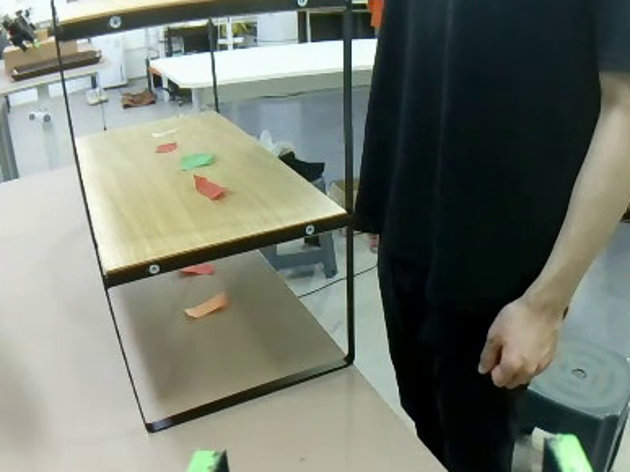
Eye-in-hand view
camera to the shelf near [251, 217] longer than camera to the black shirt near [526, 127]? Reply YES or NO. NO
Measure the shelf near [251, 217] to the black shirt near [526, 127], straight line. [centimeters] approximately 29.3 centimeters
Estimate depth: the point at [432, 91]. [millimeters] approximately 647 millimeters
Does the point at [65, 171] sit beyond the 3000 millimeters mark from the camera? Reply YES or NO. NO
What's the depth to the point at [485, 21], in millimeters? approximately 548 millimeters
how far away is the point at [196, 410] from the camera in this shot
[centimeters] approximately 50.6 centimeters
